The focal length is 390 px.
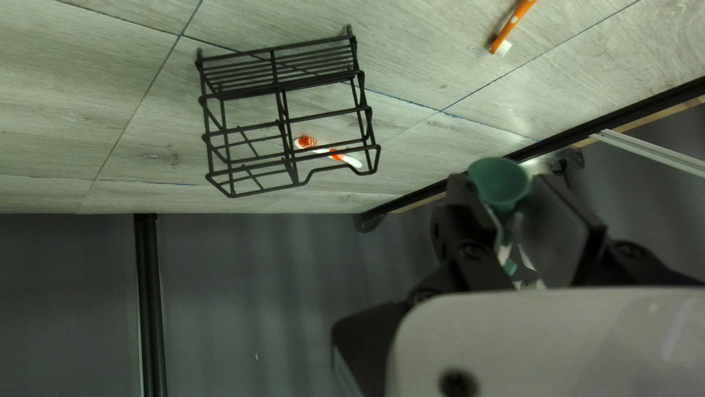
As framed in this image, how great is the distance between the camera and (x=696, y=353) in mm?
70

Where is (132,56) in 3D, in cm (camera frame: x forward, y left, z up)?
(28.6, 15.5, 10.1)

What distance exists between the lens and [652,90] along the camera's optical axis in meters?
0.540

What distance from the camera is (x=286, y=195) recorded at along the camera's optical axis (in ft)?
2.330

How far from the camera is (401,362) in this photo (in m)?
0.073

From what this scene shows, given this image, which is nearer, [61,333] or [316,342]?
[61,333]

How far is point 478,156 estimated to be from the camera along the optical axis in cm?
69.4

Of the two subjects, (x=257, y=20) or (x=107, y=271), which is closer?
(x=257, y=20)

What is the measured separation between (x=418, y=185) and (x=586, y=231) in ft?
2.313

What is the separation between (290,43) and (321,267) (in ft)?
2.269

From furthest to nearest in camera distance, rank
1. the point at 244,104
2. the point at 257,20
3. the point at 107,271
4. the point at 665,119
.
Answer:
the point at 665,119
the point at 107,271
the point at 244,104
the point at 257,20

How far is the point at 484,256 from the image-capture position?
0.114 m

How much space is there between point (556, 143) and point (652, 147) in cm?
13.2

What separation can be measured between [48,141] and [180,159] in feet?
0.424

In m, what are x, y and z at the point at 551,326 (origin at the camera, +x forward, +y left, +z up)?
(0.075, -0.039, -0.025)

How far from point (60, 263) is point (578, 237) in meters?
0.768

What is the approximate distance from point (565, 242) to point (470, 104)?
37.3 centimetres

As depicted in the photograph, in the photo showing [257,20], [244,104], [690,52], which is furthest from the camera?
[690,52]

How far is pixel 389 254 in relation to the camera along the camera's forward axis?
104.7 centimetres

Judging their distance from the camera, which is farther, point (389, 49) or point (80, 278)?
point (80, 278)

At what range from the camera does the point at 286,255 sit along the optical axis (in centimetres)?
89.7

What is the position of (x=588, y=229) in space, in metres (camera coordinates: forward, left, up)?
(0.122, -0.074, -0.011)

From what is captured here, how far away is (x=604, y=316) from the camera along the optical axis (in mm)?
77
